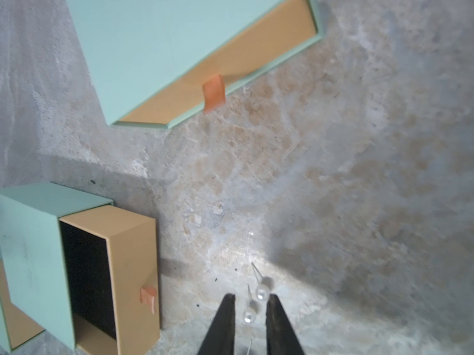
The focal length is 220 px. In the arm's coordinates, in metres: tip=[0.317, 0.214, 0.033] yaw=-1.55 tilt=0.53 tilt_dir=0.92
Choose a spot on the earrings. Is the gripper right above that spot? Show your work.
Earrings: at (261, 293)
Spot straight below the gripper: (271, 280)
Gap right in the picture ≈ -0.005 m
Gap up in the picture ≈ -0.009 m
Picture right, in the arm's axes = (cos(yaw), sin(yaw)) = (cos(-1.55), sin(-1.55)) = (0.021, -1.000)
Picture up, in the arm's axes = (-sin(yaw), cos(yaw)) = (1.000, 0.021)
Move = gap right × picture right + gap up × picture up = -0.005 × (0.021, -1.000) + (-0.009) × (1.000, 0.021) = (-0.009, 0.005) m
Goal = tip + move = (0.317, 0.214) + (-0.009, 0.005) = (0.308, 0.219) m
Distance to move = √((-0.009)² + 0.005²) = 0.010 m
Lined up (within 0.02 m)? 0.010 < 0.02, so yes
